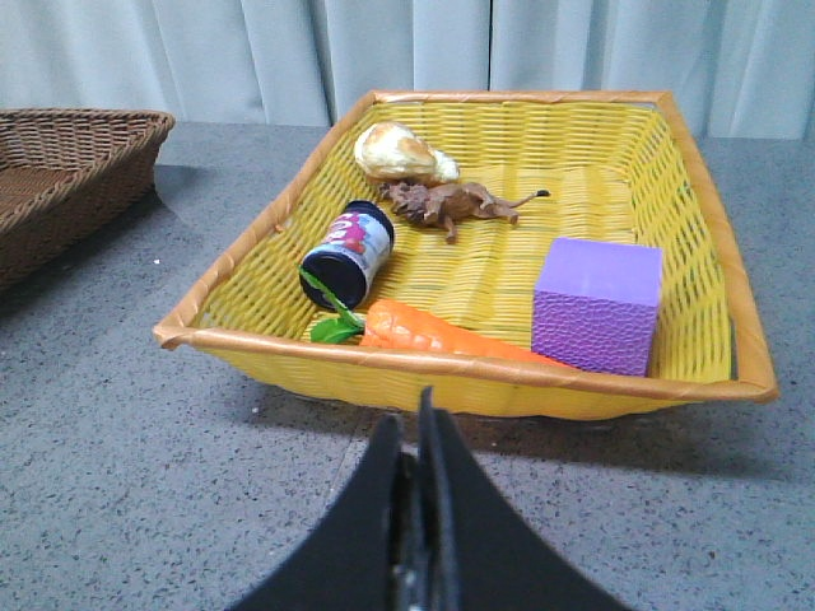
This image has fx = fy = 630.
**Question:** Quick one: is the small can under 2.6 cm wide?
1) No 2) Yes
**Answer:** 1

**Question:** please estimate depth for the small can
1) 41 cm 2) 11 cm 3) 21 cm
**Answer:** 1

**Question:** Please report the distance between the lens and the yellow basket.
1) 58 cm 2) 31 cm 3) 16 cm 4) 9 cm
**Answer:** 1

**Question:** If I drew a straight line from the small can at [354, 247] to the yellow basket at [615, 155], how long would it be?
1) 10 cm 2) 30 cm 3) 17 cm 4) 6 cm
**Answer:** 2

